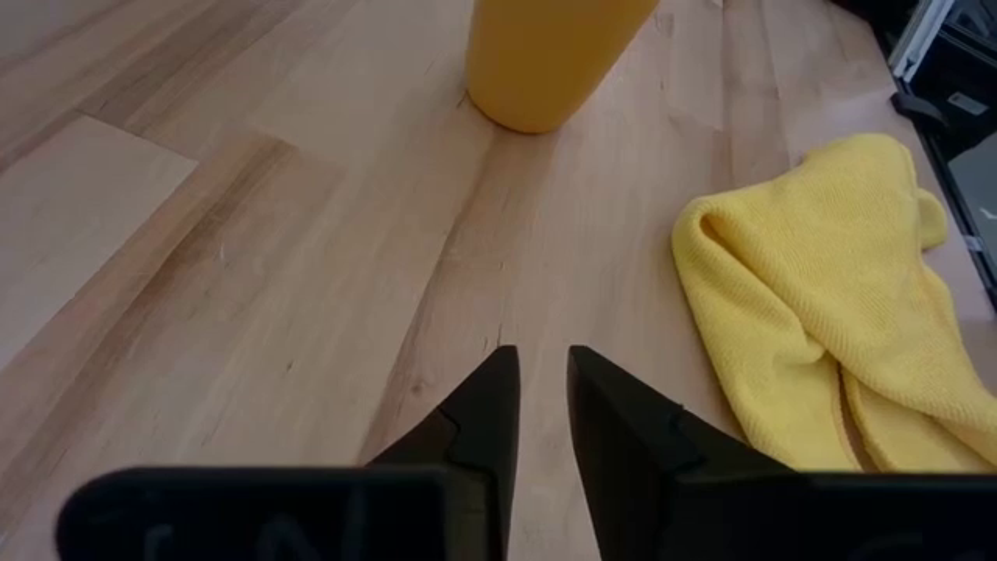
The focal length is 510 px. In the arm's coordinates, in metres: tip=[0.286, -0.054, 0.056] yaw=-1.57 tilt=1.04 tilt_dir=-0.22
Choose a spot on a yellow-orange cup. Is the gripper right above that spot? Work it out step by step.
Yellow-orange cup: pixel (549, 44)
Spot straight below the gripper: (463, 461)
Gap right in the image ≈ 0.011 m
Gap up in the image ≈ 0.156 m
Image right, in the arm's axes = (cos(yaw), sin(yaw)) = (cos(-1.57), sin(-1.57)) = (0.001, -1.000)
Image up, in the arm's axes = (-sin(yaw), cos(yaw)) = (1.000, 0.001)
Move = gap right · image right + gap up · image up = 0.011 · (0.001, -1.000) + 0.156 · (1.000, 0.001) = (0.156, -0.011) m
Goal = tip + move = (0.286, -0.054) + (0.156, -0.011) = (0.442, -0.065) m
Distance to move = √(0.156² + (-0.011)²) = 0.156 m
Lined up (within 0.02 m)? 0.156 ≥ 0.02, so no
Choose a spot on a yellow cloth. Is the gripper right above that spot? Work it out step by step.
Yellow cloth: pixel (821, 303)
Spot straight below the gripper: (463, 461)
Gap right in the image ≈ 0.148 m
Gap up in the image ≈ 0.075 m
Image right, in the arm's axes = (cos(yaw), sin(yaw)) = (cos(-1.57), sin(-1.57)) = (0.001, -1.000)
Image up, in the arm's axes = (-sin(yaw), cos(yaw)) = (1.000, 0.001)
Move = gap right · image right + gap up · image up = 0.148 · (0.001, -1.000) + 0.075 · (1.000, 0.001) = (0.075, -0.148) m
Goal = tip + move = (0.286, -0.054) + (0.075, -0.148) = (0.361, -0.202) m
Distance to move = √(0.075² + (-0.148)²) = 0.166 m
Lined up (within 0.02 m)? 0.166 ≥ 0.02, so no
